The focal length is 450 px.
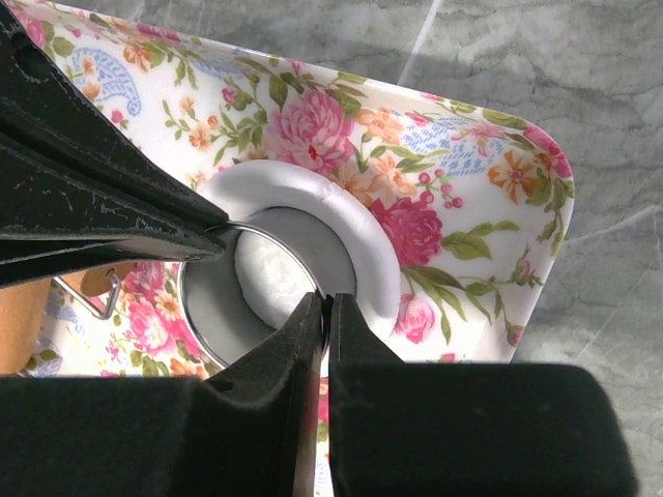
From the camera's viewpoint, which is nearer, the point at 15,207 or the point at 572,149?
the point at 15,207

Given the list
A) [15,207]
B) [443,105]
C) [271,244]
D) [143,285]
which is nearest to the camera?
[15,207]

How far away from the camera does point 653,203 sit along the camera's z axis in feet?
0.403

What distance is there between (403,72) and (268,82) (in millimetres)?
49

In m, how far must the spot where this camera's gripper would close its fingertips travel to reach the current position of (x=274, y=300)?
0.038

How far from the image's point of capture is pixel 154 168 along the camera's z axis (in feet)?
0.394

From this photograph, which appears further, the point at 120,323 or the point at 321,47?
the point at 120,323

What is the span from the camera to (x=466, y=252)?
5.85 inches

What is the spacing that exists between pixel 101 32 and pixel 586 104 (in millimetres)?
179

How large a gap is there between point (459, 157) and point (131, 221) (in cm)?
9.6

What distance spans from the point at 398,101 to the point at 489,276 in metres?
0.064

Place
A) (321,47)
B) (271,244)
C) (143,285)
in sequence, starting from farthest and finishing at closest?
1. (143,285)
2. (271,244)
3. (321,47)

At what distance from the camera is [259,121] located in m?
0.166

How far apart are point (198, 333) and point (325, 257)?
5.7 centimetres

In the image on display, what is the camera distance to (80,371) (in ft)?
0.923

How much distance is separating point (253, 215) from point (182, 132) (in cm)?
5.0

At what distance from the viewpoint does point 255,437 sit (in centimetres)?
4.8

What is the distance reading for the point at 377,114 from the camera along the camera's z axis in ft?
0.479

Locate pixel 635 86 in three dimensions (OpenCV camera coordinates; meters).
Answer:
(0.081, -0.043, 0.115)

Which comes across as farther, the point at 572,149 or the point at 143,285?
the point at 143,285

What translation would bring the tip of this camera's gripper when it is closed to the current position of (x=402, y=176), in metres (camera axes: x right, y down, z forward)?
(0.023, -0.042, 0.000)

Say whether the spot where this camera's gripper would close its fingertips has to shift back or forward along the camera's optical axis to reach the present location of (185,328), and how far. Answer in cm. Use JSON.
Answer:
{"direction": "forward", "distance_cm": 7.5}

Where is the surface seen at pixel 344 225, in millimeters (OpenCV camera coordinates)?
(5, -8, 153)

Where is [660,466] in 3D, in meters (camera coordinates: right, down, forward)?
(0.112, 0.074, 0.147)

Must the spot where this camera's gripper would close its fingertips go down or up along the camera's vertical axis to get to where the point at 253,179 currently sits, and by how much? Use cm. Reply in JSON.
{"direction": "up", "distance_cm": 4.2}

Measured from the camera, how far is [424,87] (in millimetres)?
139

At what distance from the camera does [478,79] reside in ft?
0.432
